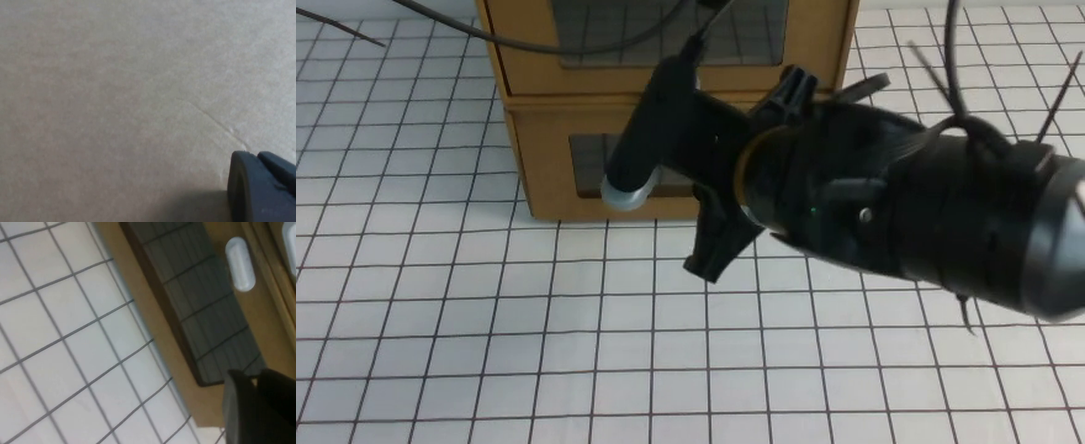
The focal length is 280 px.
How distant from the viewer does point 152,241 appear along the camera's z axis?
10.16 inches

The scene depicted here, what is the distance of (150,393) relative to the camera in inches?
11.54

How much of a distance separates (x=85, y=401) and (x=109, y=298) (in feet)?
0.35

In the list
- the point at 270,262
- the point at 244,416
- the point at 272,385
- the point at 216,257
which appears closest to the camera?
the point at 244,416

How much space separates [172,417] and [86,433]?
98 mm

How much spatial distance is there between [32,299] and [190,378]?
16.9 cm

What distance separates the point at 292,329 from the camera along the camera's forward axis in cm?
19.7

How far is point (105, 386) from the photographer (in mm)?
267

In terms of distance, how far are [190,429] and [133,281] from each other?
0.571 feet

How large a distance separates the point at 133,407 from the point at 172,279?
13.1cm

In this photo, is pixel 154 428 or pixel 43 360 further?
pixel 154 428

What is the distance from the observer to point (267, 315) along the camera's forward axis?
0.682 feet

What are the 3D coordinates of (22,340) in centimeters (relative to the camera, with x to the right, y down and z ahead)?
(-10.2, 0.3, 23.5)

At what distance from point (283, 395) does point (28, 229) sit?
25.2 centimetres

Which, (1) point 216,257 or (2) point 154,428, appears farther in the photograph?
(2) point 154,428

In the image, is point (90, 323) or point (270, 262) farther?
point (90, 323)

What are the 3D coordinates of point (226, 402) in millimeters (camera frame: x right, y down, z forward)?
(34, 27, 115)

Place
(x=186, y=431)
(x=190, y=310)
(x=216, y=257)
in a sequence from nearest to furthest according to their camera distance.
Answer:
(x=216, y=257)
(x=190, y=310)
(x=186, y=431)

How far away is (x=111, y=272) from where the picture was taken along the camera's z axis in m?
0.30

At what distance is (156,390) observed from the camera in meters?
0.30

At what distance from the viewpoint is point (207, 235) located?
0.22 metres

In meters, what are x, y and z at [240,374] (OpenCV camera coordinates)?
(0.037, 0.015, 0.107)

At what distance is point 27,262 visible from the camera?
25.1cm
